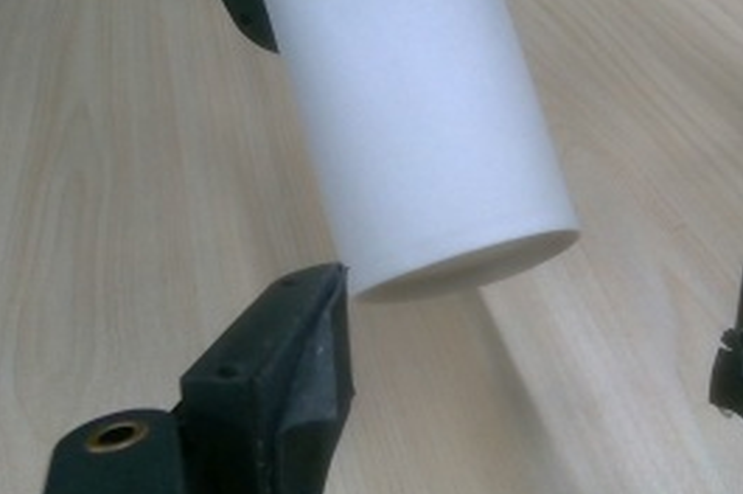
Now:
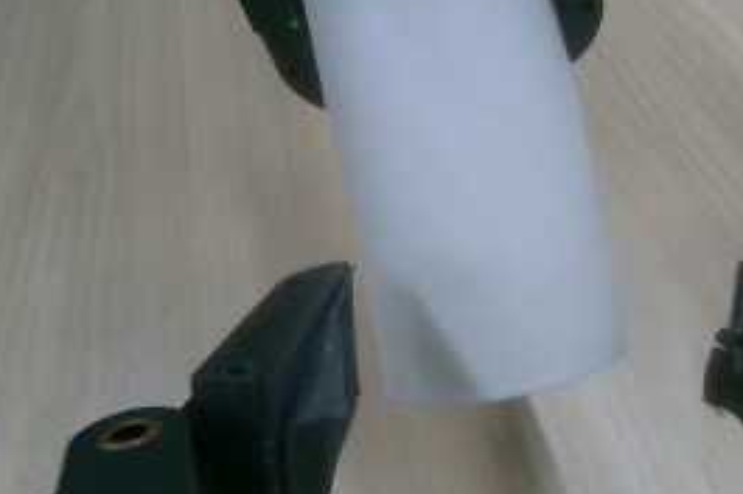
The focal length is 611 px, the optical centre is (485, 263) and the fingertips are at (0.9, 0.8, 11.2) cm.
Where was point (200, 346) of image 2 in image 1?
[198, 313]
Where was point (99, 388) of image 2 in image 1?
[107, 354]
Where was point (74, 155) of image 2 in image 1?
[73, 159]
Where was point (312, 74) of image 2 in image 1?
[263, 19]
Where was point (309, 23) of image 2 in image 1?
out of view
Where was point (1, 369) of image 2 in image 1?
[15, 345]
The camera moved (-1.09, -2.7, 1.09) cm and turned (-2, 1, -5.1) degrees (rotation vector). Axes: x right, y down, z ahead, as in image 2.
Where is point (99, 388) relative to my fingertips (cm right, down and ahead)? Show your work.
Match in image 1: (107, 354)
Lens distortion: small
Corrected for the turn = (107, 354) rotated by (2, -1, 5.1) degrees = (88, 299)
Parallax in y = 299 - 388 = -89 px
Pixels from centre = 299 - 263 = 36 px
Depth = (focal length · move down - pixels from centre · move ahead) / parallax = (611 · (-2.7) - 36 · 1.09) / (-89) = (-1649.7 - 39.24) / (-89) = -1688.94 / (-89) = 19.0 cm
Right of the camera = (x - centre x) · depth / focal length = (99 - 485) · 19.0 / 611 = -12.0 cm
Down from the camera = (y - centre y) · depth / focal length = (388 - 263) · 19.0 / 611 = 3.9 cm
Offset = (right, down, depth) - fingertips = (-12.0, 3.9, 19.0) - (0.9, 0.8, 11.2) = (-12.9, 3.1, 7.8) cm
Between the fingers? no
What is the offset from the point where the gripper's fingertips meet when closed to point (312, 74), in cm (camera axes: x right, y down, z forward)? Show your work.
Match in image 1: (263, 19)
Lens distortion: small
Corrected for the turn = (263, 19) rotated by (2, -1, 5.1) degrees = (271, -27)
Parallax in y = -27 - 74 = -101 px
Pixels from centre = -27 - 263 = -290 px
Depth = (focal length · move down - pixels from centre · move ahead) / parallax = (611 · (-2.7) - (-290) · 1.09) / (-101) = (-1649.7 - (-316.1)) / (-101) = -1333.6 / (-101) = 13.2 cm
Right of the camera = (x - centre x) · depth / focal length = (312 - 485) · 13.2 / 611 = -3.7 cm
Down from the camera = (y - centre y) · depth / focal length = (74 - 263) · 13.2 / 611 = -4.1 cm
Offset = (right, down, depth) - fingertips = (-3.7, -4.1, 13.2) - (0.9, 0.8, 11.2) = (-4.6, -4.9, 2.0) cm
Between the fingers? no
